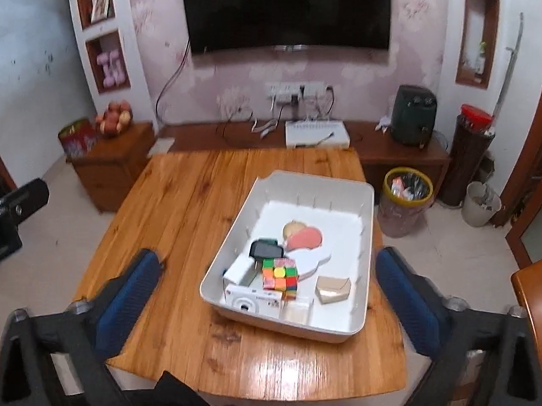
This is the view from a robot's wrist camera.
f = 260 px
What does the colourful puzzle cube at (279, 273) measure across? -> 60 mm
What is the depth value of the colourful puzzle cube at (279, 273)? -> 433 mm
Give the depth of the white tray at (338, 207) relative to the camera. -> 567 mm
